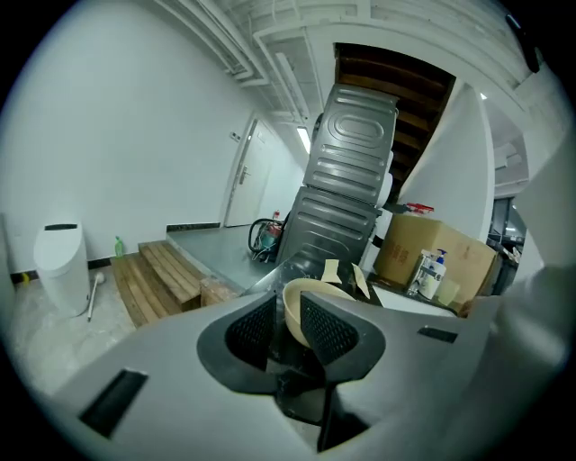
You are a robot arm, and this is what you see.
Between pixel <175, 276> and pixel <409, 161>, the one lying at greater depth is pixel <409, 161>.
The camera is separated from pixel <265, 110> by 2.13m.
The camera depth at pixel <220, 236> is 1.90m.
The distance from pixel <380, 151> to pixel <214, 203> is 2.18m.
Between pixel <292, 101> and pixel <265, 110>, the distance is 0.72m.
Out of pixel <214, 203> and pixel <380, 151>, the one further from the camera is pixel <214, 203>.
